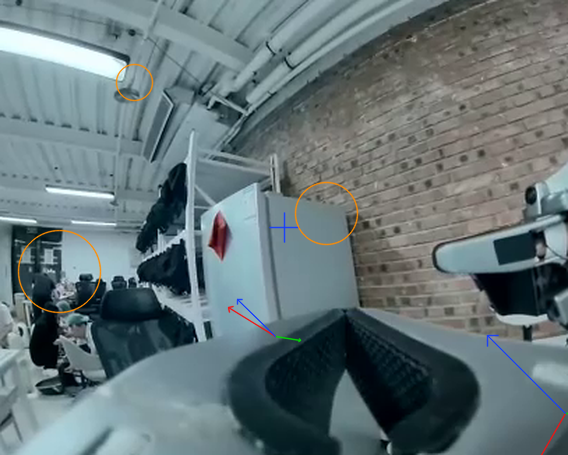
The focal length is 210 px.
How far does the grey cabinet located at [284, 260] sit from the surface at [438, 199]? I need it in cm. 71.1
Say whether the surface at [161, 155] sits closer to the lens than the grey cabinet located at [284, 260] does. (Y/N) N.
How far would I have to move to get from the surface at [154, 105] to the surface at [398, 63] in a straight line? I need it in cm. 255.4
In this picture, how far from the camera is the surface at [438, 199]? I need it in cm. 75.5
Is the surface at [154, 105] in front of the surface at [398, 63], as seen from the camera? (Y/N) N.
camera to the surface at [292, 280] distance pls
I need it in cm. 75.4
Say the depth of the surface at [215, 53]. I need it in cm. 129.9
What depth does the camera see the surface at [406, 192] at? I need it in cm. 87.2
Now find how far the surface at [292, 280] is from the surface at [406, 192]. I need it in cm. 66.3
